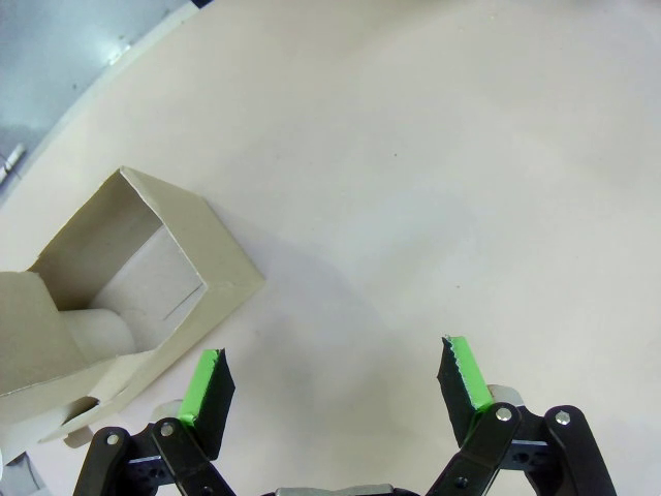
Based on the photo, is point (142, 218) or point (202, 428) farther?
point (142, 218)

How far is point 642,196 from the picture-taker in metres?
0.215

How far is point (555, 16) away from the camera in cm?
23.3

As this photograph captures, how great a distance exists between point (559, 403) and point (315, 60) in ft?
1.009

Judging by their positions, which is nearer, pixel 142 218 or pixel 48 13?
pixel 142 218

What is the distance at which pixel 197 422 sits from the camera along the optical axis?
0.099 meters

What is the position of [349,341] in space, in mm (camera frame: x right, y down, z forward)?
(13, 57, 239)

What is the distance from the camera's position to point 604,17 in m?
0.226

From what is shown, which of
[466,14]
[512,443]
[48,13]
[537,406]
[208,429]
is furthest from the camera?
[48,13]

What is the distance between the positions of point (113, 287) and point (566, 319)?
0.340 m

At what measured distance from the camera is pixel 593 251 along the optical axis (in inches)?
8.63

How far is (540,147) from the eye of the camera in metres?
0.230

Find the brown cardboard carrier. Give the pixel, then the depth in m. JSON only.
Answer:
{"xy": [135, 279], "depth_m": 0.263}

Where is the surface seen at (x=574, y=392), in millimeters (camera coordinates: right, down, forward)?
(174, 98, 213)

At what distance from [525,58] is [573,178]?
0.330 ft

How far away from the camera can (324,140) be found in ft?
0.824

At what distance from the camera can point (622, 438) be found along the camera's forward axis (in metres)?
0.202

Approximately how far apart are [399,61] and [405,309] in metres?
0.178
